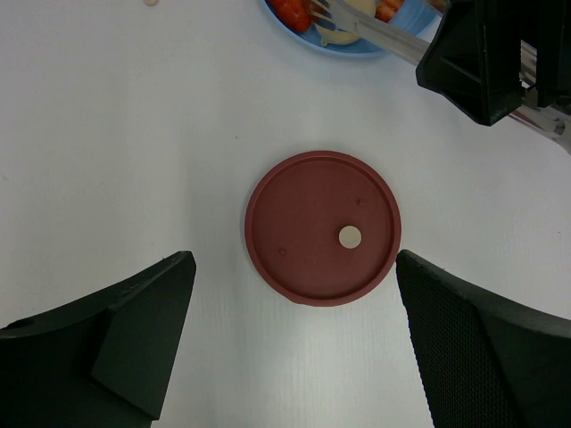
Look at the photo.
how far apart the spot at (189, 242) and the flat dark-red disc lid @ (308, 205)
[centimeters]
11.8 centimeters
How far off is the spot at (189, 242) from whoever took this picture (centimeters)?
33.0 centimeters
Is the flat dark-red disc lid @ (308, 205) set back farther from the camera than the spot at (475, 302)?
yes
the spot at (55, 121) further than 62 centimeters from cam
no
